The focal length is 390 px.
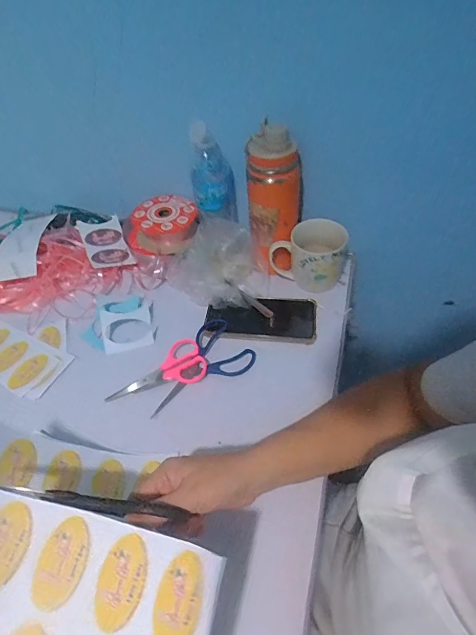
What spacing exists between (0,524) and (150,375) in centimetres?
26.2

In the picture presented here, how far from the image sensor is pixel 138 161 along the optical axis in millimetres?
695

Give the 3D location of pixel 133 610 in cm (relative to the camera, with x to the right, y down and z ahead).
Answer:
(-7.7, 21.5, 28.8)

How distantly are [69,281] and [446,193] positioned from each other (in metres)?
0.59

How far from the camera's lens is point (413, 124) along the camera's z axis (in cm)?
38.9

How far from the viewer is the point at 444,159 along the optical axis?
434mm

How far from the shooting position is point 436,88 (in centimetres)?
31.0

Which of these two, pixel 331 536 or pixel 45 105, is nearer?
pixel 331 536

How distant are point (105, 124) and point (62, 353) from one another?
15.45 inches

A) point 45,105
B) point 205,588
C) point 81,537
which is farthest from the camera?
point 45,105

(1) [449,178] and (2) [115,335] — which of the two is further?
(2) [115,335]

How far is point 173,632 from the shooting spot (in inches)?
10.80

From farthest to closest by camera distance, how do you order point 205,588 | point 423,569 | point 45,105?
point 45,105 > point 205,588 > point 423,569

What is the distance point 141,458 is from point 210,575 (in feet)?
0.71

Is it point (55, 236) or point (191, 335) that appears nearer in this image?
point (191, 335)

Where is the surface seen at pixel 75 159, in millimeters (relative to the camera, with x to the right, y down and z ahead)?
(-314, -305, 757)

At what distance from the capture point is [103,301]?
642 millimetres

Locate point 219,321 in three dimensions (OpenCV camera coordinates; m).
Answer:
(-0.027, 0.006, 0.584)

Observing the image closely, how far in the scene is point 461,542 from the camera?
261 mm

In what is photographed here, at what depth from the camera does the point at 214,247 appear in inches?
23.81

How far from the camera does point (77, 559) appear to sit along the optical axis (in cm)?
30.7

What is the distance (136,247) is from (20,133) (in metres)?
0.35

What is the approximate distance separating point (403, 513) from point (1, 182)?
37.41 inches
